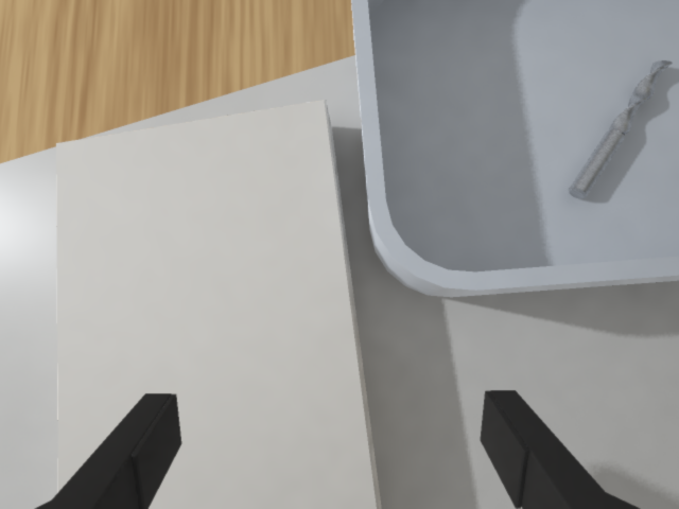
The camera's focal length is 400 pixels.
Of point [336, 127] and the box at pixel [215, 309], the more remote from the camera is point [336, 127].
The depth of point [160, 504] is 15 cm.
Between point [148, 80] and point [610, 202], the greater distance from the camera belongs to point [148, 80].
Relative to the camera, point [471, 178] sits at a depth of 19 cm.
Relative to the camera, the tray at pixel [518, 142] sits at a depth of 19 cm.
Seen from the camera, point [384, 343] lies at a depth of 18 cm.
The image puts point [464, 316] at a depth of 18 cm.
